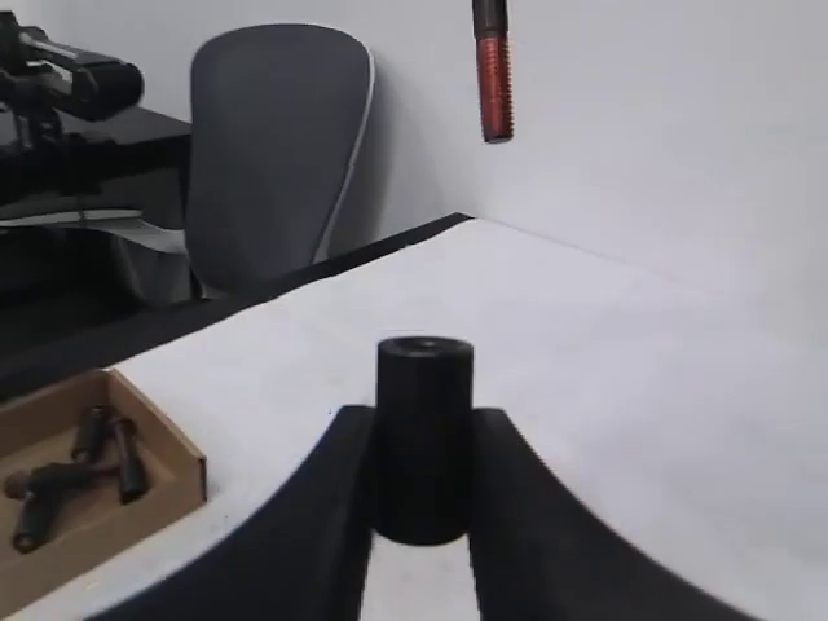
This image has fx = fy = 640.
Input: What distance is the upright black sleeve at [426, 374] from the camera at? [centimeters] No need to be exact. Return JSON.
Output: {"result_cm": 11}
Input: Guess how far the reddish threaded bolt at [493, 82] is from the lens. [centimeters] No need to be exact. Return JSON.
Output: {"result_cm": 17}
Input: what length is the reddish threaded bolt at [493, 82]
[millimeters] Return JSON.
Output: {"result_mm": 28}
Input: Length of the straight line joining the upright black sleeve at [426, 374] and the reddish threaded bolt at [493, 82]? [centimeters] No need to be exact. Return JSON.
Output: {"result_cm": 10}
